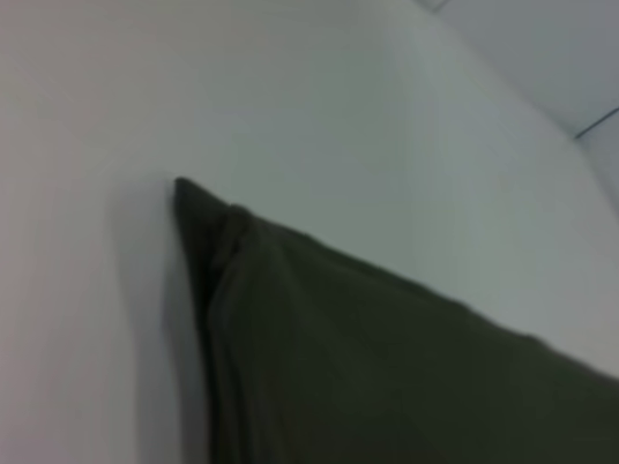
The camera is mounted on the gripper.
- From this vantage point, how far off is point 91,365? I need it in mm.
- 244 mm
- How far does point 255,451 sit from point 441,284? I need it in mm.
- 252 mm
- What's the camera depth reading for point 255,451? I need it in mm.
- 266 mm
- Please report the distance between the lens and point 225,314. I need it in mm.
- 302 mm
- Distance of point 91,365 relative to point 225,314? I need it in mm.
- 71 mm
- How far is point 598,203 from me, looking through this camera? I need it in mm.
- 1018 mm
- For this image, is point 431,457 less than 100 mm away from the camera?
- no
